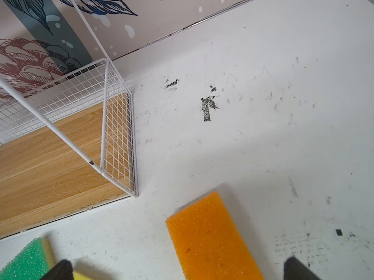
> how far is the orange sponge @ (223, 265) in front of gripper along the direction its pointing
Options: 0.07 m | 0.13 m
0.07 m
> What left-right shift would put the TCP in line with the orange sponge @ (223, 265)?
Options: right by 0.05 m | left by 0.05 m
right by 0.05 m
